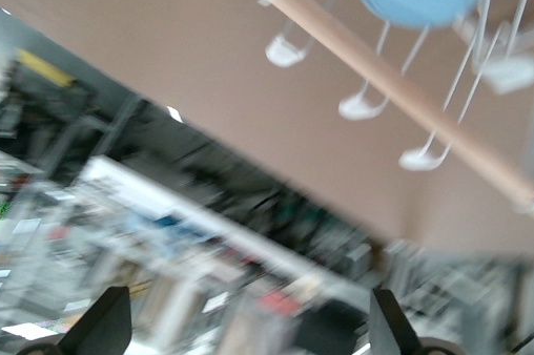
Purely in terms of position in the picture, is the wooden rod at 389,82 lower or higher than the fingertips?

The wooden rod at 389,82 is higher in the picture.

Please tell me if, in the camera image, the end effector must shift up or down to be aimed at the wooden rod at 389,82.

Move the hand up.

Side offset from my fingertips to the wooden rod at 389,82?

It comes to 2.8 in to the right.

